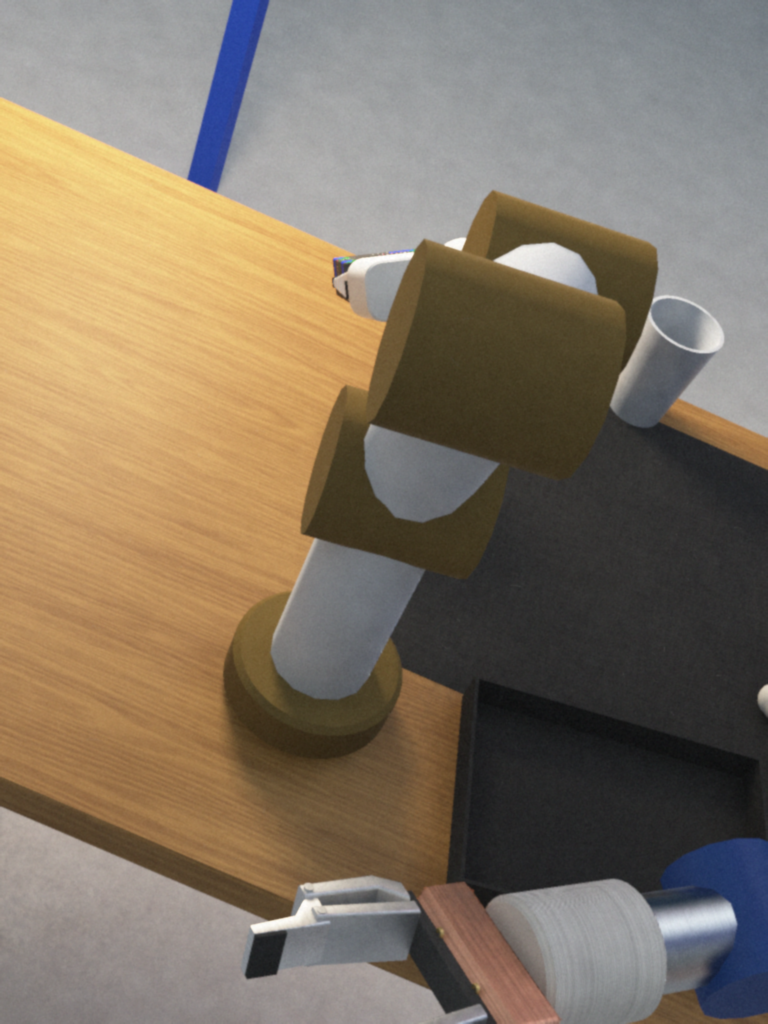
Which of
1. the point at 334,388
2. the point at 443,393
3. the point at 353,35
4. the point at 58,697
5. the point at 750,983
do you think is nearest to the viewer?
the point at 443,393

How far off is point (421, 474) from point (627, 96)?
2.748m

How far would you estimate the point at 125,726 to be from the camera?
0.838 meters

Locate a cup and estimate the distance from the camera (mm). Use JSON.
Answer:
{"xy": [665, 360], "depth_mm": 1128}

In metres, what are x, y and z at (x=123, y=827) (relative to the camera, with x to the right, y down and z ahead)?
(-0.149, 0.181, 0.794)

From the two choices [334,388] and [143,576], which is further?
[334,388]

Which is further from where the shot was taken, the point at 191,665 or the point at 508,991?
the point at 191,665

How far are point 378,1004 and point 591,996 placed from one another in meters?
1.010

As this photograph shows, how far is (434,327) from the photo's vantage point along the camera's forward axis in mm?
576

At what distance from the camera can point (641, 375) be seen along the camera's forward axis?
1.151 m

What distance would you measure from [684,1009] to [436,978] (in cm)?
28.9

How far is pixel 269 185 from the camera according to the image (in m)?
2.521

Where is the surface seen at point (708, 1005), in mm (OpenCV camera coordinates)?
(155, 236, 663)

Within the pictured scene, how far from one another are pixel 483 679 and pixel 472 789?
0.074 m

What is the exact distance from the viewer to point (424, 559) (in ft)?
2.436

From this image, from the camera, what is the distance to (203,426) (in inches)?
40.44

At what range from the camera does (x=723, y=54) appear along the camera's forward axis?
351.4 cm

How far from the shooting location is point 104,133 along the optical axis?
2.468 m
